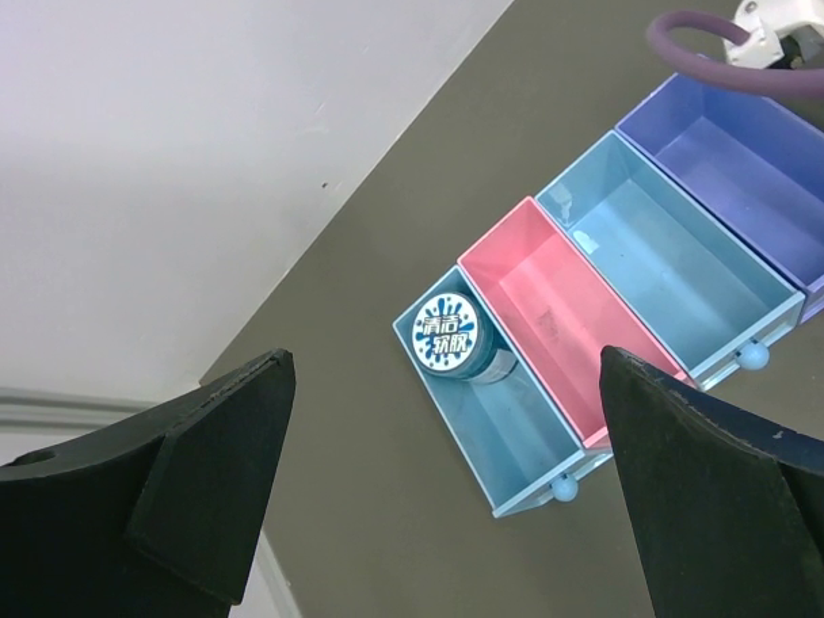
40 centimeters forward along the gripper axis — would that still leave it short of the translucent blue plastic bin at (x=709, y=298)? No.
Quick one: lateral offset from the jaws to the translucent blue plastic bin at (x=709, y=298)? Right 18.8 centimeters.
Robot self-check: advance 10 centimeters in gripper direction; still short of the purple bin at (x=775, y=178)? Yes.
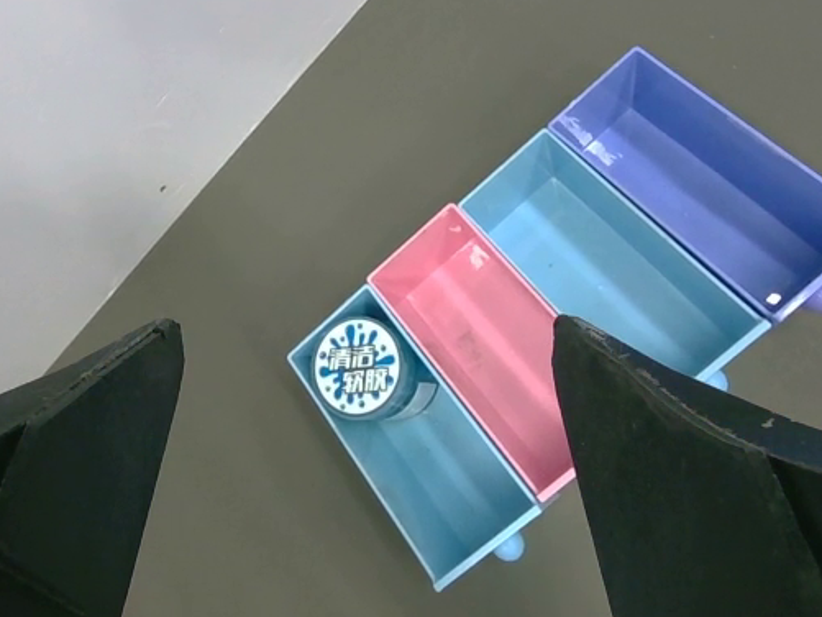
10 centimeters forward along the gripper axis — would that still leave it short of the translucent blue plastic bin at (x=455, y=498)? No.
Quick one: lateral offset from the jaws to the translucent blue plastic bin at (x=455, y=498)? Right 6.2 centimeters.
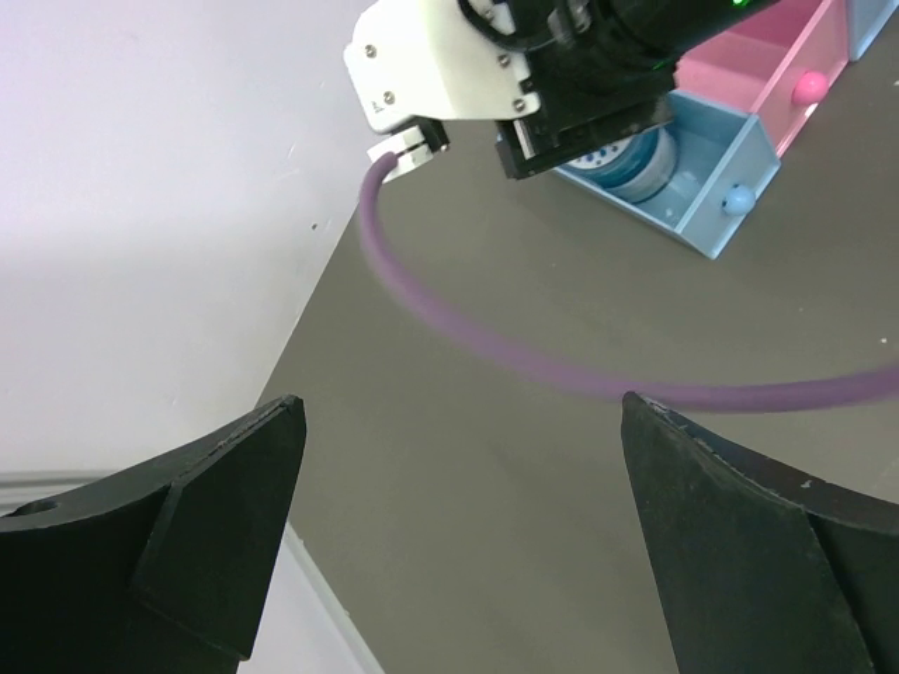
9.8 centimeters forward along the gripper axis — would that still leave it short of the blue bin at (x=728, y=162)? Yes.
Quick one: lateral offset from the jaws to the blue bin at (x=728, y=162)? Right 14.9 centimeters.
